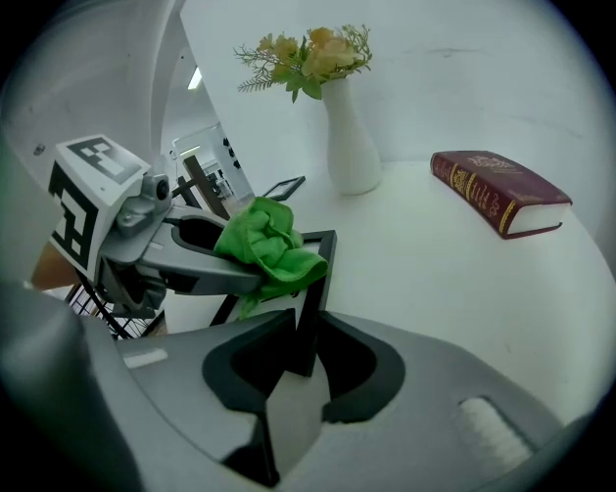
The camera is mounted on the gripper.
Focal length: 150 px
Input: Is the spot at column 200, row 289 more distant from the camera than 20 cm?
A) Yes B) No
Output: B
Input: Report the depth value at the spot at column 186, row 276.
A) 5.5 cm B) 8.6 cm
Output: B
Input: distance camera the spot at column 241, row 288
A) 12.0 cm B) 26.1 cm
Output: A
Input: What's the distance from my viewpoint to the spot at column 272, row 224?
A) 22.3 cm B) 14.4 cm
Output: B
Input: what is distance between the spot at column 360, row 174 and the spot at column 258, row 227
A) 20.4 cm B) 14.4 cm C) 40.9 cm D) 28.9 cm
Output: A
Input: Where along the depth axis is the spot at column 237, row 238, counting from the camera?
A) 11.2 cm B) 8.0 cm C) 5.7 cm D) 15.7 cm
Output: A
